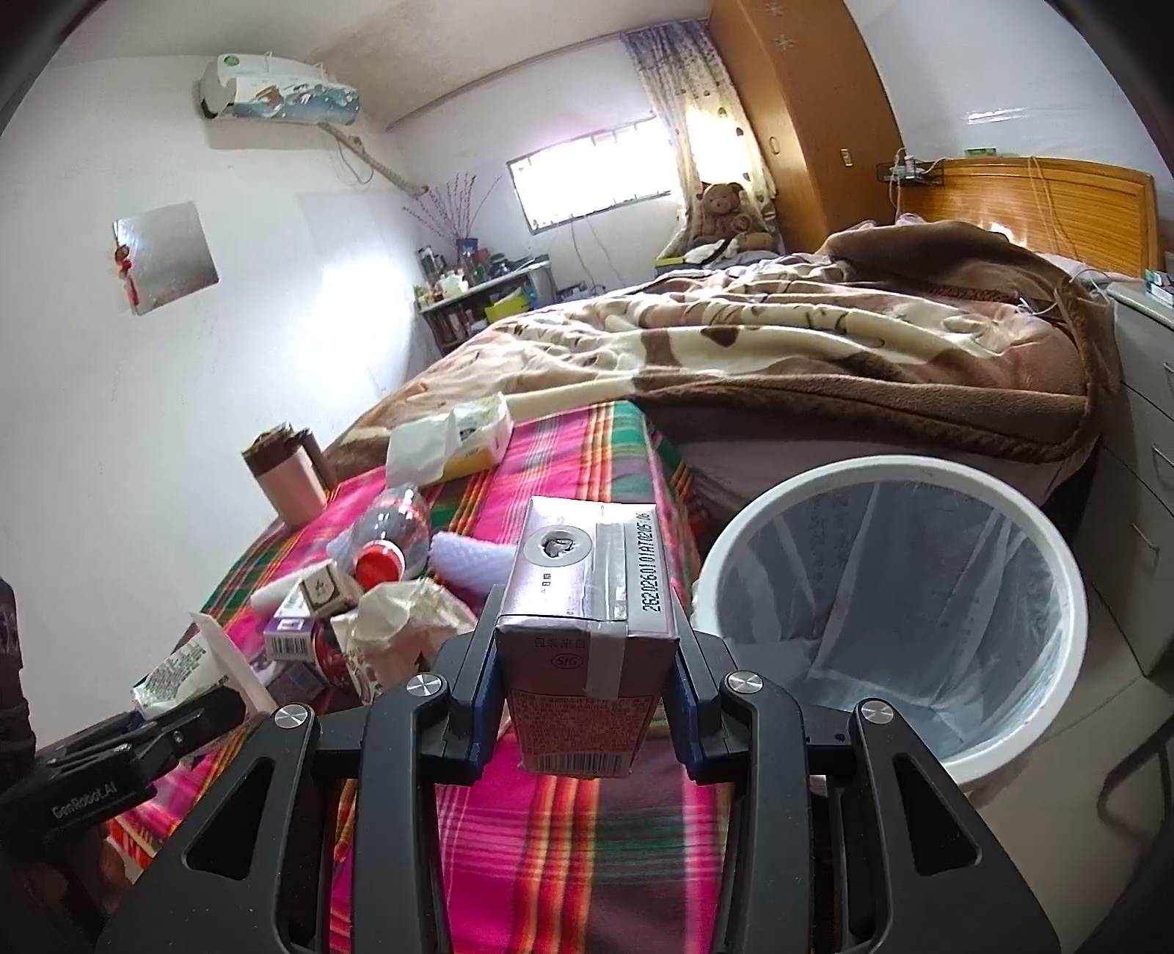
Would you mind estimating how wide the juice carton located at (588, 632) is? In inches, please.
1.4 in.

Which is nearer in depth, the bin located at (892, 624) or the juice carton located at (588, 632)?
The juice carton.

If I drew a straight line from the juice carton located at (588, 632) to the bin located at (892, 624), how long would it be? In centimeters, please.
34.3 cm.

